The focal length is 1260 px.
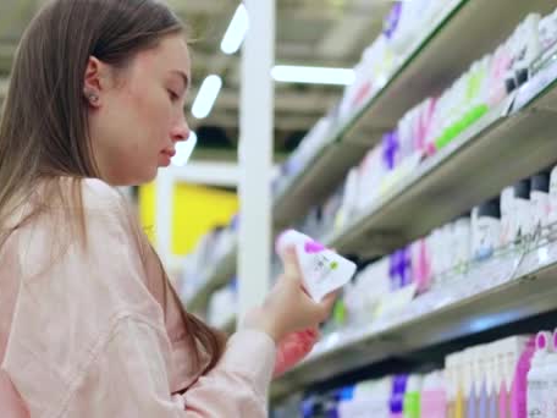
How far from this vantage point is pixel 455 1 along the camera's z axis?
3351 millimetres

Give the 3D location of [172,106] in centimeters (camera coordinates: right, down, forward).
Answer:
(-15, -15, 179)

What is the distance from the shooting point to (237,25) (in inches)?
420

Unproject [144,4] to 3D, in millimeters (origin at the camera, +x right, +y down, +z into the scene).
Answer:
(-193, -296, 1812)

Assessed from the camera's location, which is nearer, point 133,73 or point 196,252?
point 133,73

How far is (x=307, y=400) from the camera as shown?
5.20 meters

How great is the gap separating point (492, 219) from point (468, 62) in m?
1.01

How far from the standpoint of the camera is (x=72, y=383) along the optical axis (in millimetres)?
1505

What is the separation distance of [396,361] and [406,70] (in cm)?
143

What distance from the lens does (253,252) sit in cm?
519

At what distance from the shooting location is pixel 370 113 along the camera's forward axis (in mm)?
4393

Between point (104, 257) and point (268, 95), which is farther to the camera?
point (268, 95)

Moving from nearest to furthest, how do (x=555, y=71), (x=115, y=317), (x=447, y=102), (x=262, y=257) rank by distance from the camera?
(x=115, y=317), (x=555, y=71), (x=447, y=102), (x=262, y=257)

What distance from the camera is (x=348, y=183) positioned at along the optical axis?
4723mm

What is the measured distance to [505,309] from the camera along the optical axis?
3300mm

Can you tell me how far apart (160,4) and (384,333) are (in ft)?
7.69

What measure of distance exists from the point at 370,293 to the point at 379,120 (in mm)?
683

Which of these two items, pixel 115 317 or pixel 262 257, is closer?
pixel 115 317

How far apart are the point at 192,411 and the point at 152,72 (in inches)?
19.7

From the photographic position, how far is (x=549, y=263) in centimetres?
244

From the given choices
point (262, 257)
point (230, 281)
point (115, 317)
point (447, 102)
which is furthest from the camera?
point (230, 281)

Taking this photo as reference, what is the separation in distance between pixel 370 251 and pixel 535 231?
2.14 meters

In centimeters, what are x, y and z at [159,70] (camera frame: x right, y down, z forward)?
(-17, -20, 178)
